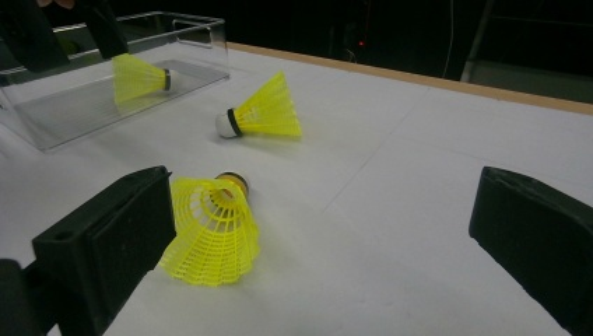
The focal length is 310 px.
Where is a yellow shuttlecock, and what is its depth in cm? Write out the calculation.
Pixel: (265, 115)
Opposite edges: (218, 128), (293, 102)
Span in pixels = √((293 − 218)² + (128 − 102)²) = 79 px
Physical span ≈ 7.6 cm
Distance from the camera = focal length × physical span / span in pixels = 310 × 7.6 / 79 = 29.8 cm
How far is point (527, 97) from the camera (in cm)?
37.9
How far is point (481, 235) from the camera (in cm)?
8.5
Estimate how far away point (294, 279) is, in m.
0.172
